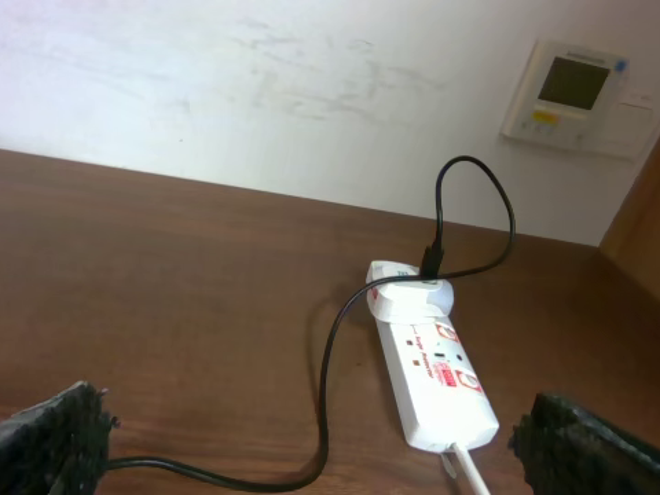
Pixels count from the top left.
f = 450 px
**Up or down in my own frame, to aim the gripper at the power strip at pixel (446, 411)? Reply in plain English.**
To aim directly at the power strip at pixel (446, 411), the end effector must shift, in its own frame, down.

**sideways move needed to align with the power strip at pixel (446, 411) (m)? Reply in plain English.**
Measured sideways from the fingers, the position of the power strip at pixel (446, 411) is 0.086 metres to the right.

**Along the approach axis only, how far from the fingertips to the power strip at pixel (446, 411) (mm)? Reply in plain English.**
Measured along the approach axis, the fingertips are short of the power strip at pixel (446, 411) by 157 millimetres.

